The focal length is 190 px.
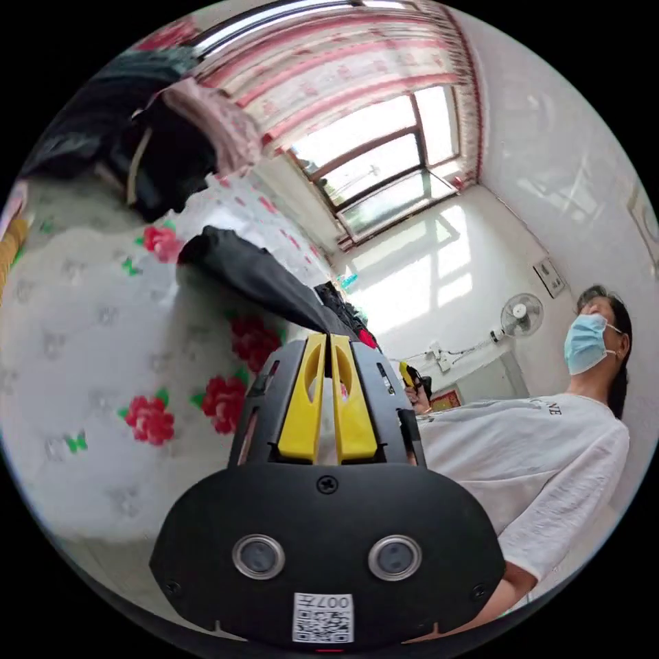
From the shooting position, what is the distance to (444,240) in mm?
2296

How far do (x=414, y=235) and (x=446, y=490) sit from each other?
3114 millimetres

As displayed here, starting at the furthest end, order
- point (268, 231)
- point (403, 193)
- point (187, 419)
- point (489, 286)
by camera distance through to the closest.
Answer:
point (403, 193), point (489, 286), point (268, 231), point (187, 419)

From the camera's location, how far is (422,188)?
2387 millimetres

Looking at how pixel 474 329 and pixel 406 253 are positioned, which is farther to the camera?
pixel 406 253

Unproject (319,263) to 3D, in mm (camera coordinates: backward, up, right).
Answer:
(-2172, 849, -144)

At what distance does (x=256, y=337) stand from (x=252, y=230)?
76.6cm

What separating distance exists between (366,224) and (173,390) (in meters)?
3.205

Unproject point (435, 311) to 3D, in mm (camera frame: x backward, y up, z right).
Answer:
(-2252, 311, 1329)

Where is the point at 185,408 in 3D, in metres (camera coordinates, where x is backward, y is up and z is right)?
(-0.289, -0.136, -0.278)

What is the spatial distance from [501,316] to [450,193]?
6.237 feet

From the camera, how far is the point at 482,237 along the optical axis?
6.775ft

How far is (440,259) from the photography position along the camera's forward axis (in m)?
2.298

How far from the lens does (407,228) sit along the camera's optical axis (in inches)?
98.99

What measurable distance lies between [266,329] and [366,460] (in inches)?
24.93

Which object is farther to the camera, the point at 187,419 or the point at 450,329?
the point at 450,329

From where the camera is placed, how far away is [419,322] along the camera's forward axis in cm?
231.5

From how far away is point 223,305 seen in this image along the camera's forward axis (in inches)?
20.01

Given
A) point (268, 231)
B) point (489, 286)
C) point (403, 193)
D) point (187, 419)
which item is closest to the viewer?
point (187, 419)

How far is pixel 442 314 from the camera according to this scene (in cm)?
221.2

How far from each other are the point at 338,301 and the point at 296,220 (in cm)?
148.9

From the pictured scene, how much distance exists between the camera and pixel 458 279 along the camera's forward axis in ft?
7.134

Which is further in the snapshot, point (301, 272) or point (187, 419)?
point (301, 272)
